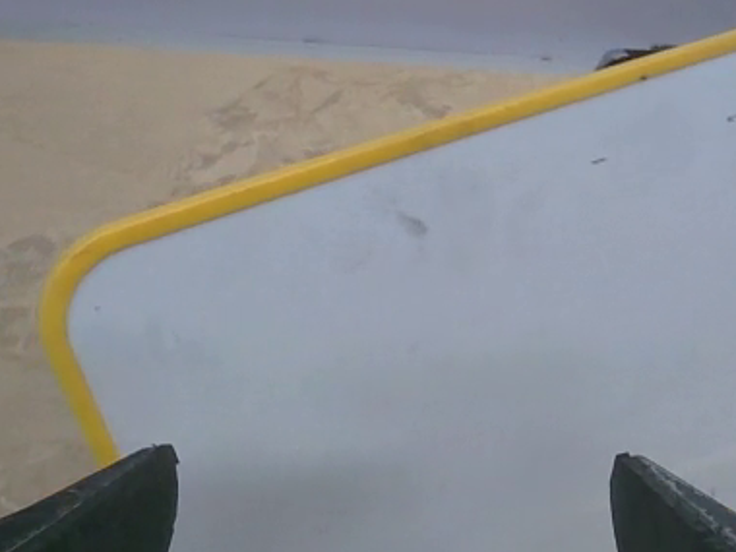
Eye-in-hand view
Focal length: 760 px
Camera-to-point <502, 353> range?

Approximately 0.254 m

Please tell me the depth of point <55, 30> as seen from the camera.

Approximately 0.562 m

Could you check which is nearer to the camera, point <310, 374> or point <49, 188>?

Point <310, 374>

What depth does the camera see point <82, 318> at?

Approximately 0.186 m

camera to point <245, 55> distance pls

Approximately 0.571 m

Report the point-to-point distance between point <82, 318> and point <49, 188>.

Approximately 0.333 m

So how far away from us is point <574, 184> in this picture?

Approximately 0.244 m

